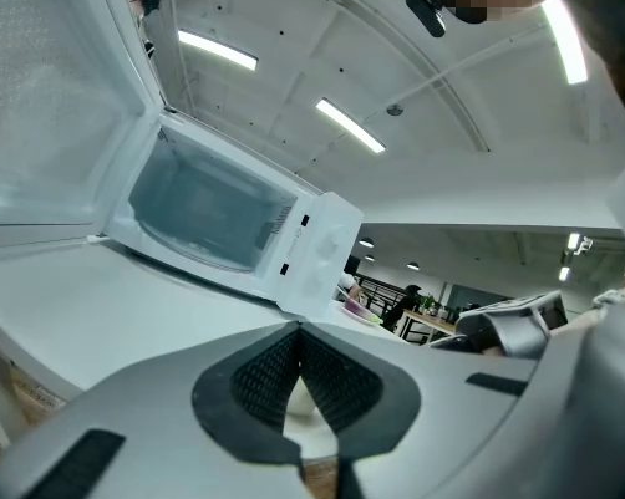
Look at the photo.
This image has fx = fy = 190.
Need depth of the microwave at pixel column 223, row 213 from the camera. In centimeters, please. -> approx. 50.7 centimeters
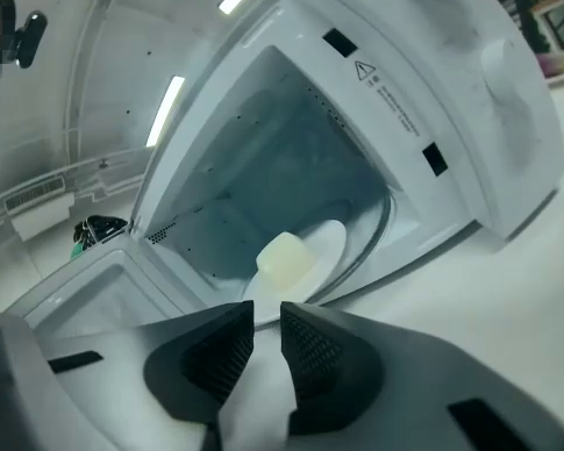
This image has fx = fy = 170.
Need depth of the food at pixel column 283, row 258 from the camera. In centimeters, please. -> approx. 18.2 centimeters
